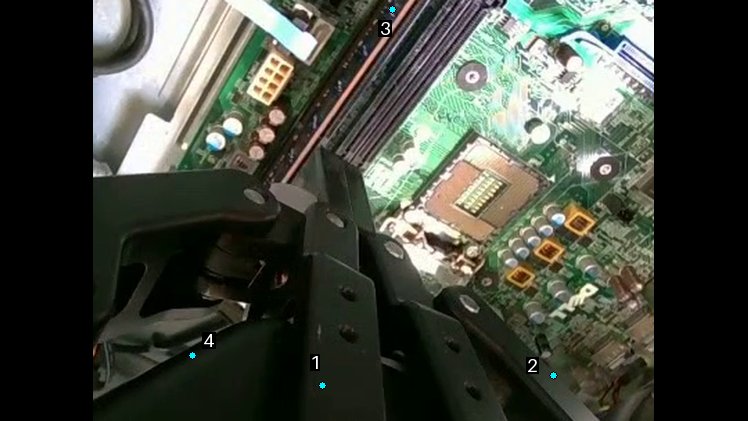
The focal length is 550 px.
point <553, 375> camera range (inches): 4
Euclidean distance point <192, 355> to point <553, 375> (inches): 3
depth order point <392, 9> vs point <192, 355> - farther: point <392, 9>
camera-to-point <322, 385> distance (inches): 3
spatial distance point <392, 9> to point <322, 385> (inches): 6
